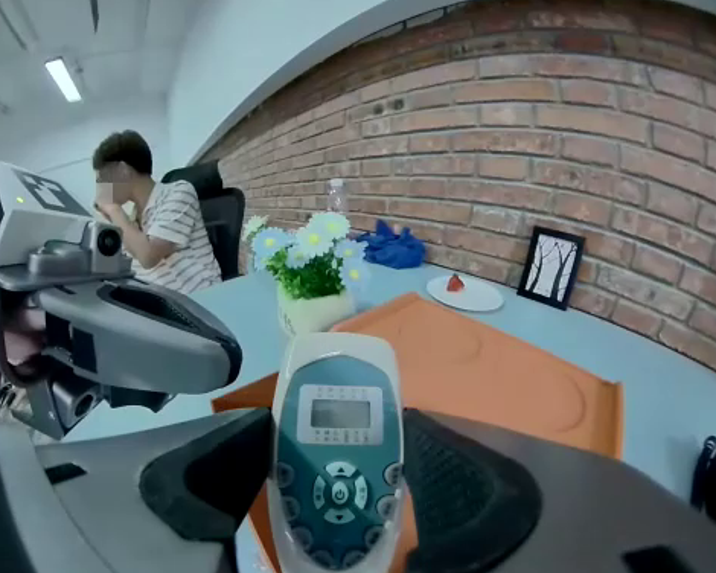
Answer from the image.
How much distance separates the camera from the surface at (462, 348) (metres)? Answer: Approx. 0.204 m
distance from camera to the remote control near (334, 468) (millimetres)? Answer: Approx. 73 mm
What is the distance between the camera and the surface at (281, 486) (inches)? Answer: Approx. 2.7 in
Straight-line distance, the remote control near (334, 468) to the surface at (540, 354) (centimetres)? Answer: Approx. 21.2 cm
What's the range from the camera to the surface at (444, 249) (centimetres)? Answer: Approx. 60.9 cm
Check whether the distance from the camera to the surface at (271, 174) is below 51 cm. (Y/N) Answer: N
